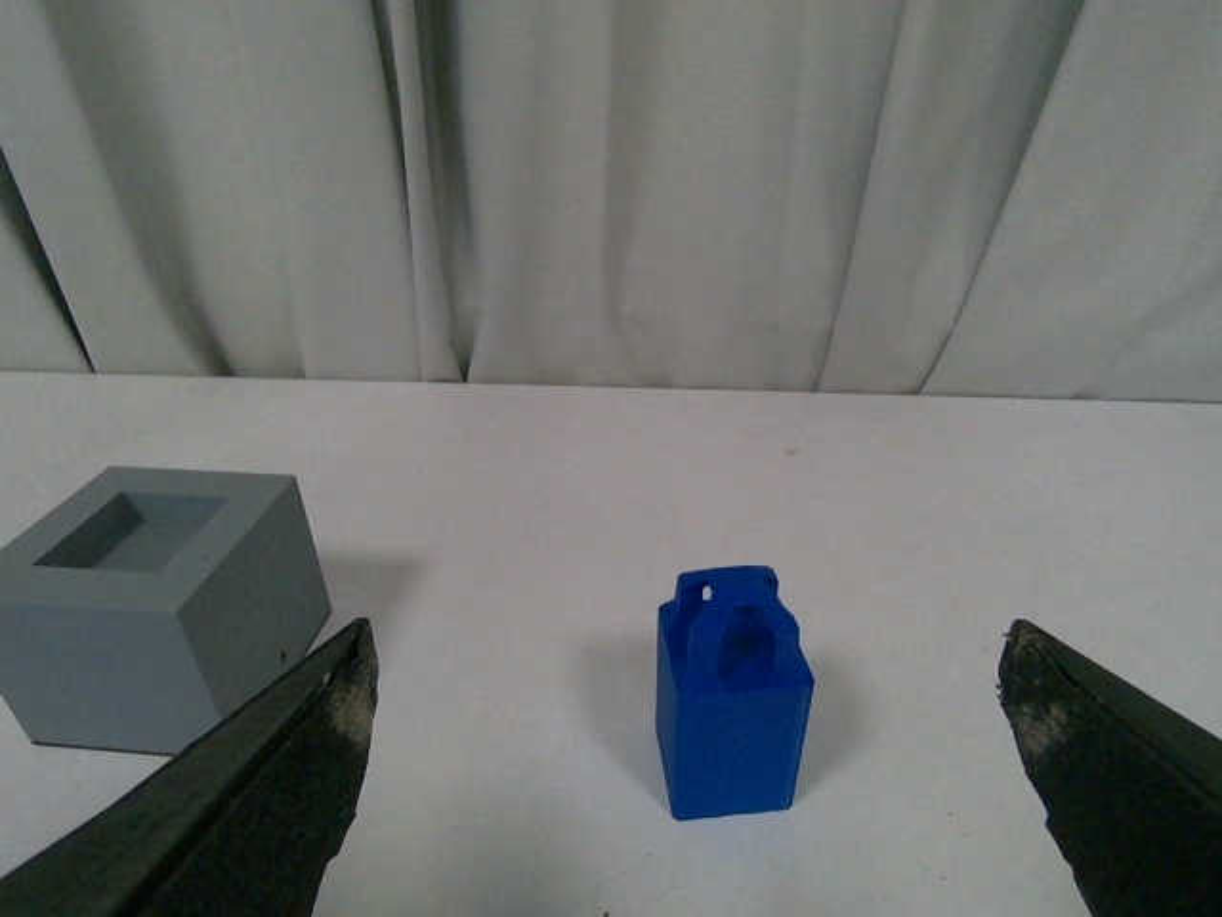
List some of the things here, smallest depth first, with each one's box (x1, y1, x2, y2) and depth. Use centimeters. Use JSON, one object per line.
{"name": "blue plastic block", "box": [657, 565, 815, 820], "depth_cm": 24.8}
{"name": "gray rectangular block", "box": [0, 468, 330, 755], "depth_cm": 26.1}

